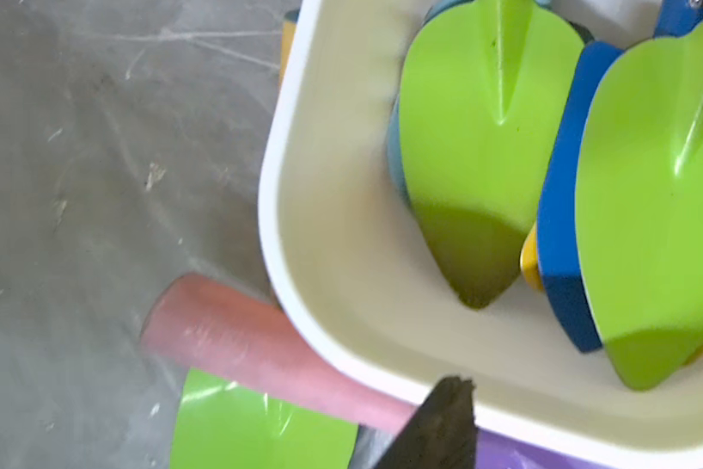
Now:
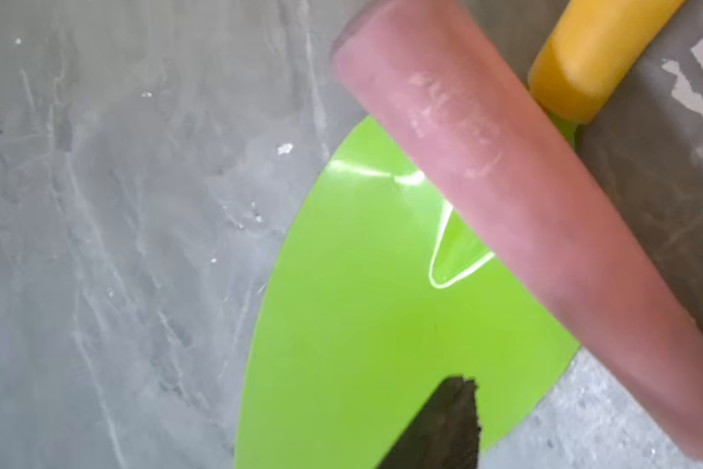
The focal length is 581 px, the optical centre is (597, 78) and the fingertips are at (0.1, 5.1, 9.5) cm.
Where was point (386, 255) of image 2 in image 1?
[237, 436]
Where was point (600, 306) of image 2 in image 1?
[334, 391]
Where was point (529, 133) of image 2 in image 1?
[262, 325]
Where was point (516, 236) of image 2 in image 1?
[273, 380]
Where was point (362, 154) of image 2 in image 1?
[198, 384]
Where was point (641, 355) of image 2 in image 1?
[368, 404]
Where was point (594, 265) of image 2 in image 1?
[321, 374]
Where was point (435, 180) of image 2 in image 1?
[226, 375]
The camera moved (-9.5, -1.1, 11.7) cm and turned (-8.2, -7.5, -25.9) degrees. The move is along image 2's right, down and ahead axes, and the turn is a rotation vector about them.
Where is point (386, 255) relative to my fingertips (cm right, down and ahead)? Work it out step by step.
Match in image 1: (237, 436)
Lens distortion: small, but non-square pixels can throw off triangulation
Depth by eye ≈ 14.6 cm
Right of the camera ≈ -5.3 cm
Down from the camera ≈ 4.2 cm
From the fingertips = (right, down, depth) - fingertips = (-5.3, 4.2, 14.6) - (0.1, 5.1, 9.5) = (-5.4, -0.9, 5.1) cm
Would closing now pinch that exact spot? no
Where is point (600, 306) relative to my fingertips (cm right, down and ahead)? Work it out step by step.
Match in image 1: (334, 391)
Lens distortion: small
With the camera's turn undone = (334, 391) rotated by (8.2, 7.5, 25.9) degrees = (349, 167)
Shift in x = 349 - 600 = -251 px
Pixels from centre = 349 - 597 = -248 px
Depth = (focal length × move right - pixels from centre × move ahead) / shift = (581 × (-9.5) - (-248) × 11.7) / (-251) = (-5519.5 - (-2901.6)) / (-251) = -2617.9 / (-251) = 10.4 cm
Right of the camera ≈ 0.1 cm
Down from the camera ≈ 3.8 cm
From the fingertips = (right, down, depth) - fingertips = (0.1, 3.8, 10.4) - (0.1, 5.1, 9.5) = (0.0, -1.3, 0.9) cm
Would closing now pinch that exact spot? maybe
